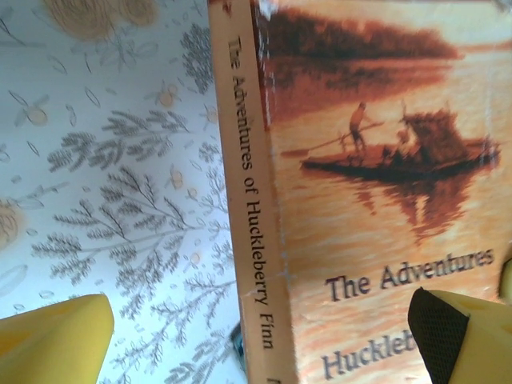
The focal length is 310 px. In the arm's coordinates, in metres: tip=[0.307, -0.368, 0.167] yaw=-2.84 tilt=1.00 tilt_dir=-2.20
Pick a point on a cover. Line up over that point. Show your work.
Cover: at (385, 106)
Spot straight below the gripper: (241, 301)
Error right in the image ≈ 0.036 m
Error up in the image ≈ 0.065 m
Image right, in the arm's axes = (cos(yaw), sin(yaw)) = (cos(-2.84), sin(-2.84)) = (-0.955, -0.297)
Image up, in the arm's axes = (-sin(yaw), cos(yaw)) = (0.297, -0.955)
Move = error right × image right + error up × image up = 0.036 × (-0.955, -0.297) + 0.065 × (0.297, -0.955) = (-0.015, -0.073) m
Target = tip + move = (0.307, -0.368) + (-0.015, -0.073) = (0.292, -0.441) m
Length of the move = √((-0.015)² + (-0.073)²) = 0.075 m
Lined up already (within 0.02 m)? 0.075 ≥ 0.02, so no
